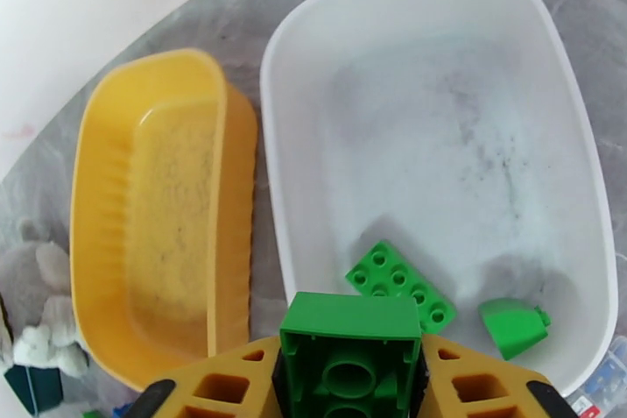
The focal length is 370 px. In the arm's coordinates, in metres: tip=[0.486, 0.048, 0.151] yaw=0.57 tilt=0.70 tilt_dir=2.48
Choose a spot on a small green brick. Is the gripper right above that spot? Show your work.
Small green brick: at (383, 272)
Where the gripper would land: (355, 351)
Gap right in the image ≈ -0.016 m (measured parallel to the ground, though from here the point appears right of the landing spot)
Gap up in the image ≈ 0.010 m
Image right, in the arm's axes = (cos(yaw), sin(yaw)) = (cos(0.57), sin(0.57)) = (0.842, 0.540)
Image up, in the arm's axes = (-sin(yaw), cos(yaw)) = (-0.540, 0.842)
Move = gap right × image right + gap up × image up = -0.016 × (0.842, 0.540) + 0.010 × (-0.540, 0.842) = (-0.019, 0.000) m
Target = tip + move = (0.486, 0.048) + (-0.019, 0.000) = (0.467, 0.048) m
Distance to move = √((-0.019)² + 0.000²) = 0.019 m
Lined up (within 0.02 m)? 0.019 < 0.02, so yes
